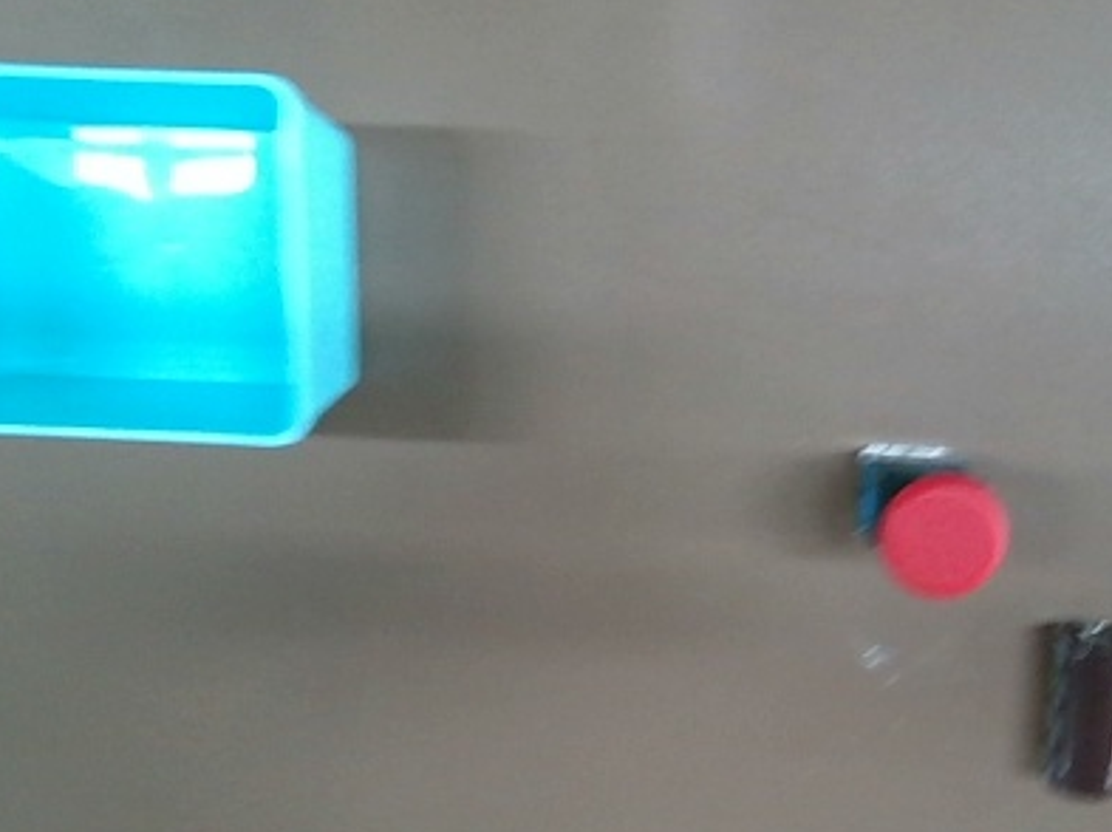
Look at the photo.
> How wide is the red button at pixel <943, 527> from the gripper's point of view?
~4 centimetres
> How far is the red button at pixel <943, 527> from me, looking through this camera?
~33 centimetres
